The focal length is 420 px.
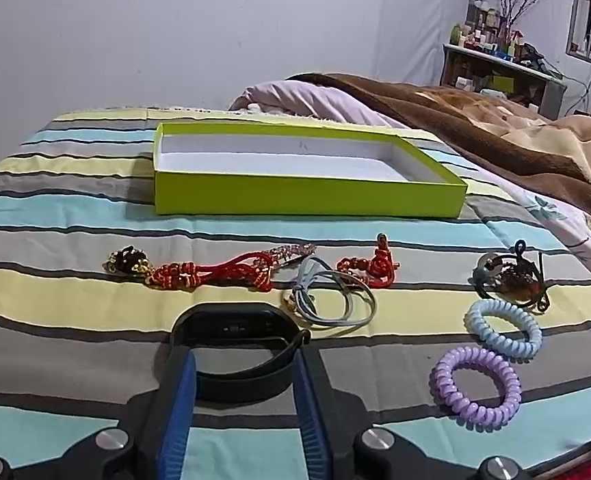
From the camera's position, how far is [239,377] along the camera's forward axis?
170 mm

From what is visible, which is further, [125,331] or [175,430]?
[125,331]

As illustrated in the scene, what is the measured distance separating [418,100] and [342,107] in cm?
22.4

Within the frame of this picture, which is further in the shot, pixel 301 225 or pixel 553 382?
pixel 301 225

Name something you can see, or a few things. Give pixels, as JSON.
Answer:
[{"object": "black fitness band", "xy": [239, 351]}, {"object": "grey looped cord", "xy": [331, 303]}, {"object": "red knotted cords", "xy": [215, 273]}]

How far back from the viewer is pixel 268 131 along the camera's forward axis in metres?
0.45

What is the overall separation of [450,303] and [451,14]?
2626 mm

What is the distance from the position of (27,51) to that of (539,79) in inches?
99.14

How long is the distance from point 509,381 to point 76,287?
248 mm

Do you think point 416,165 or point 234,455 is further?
point 416,165

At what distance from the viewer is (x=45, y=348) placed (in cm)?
17.3

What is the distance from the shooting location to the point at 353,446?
7.8cm

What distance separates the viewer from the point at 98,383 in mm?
163

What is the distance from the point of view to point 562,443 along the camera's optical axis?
16.4 centimetres

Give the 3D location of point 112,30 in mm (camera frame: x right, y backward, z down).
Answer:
(-575, -1155, -693)

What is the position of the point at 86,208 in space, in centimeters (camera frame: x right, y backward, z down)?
(-16.1, -29.8, -2.6)

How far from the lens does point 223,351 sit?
0.20 m

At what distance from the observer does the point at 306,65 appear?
1731mm
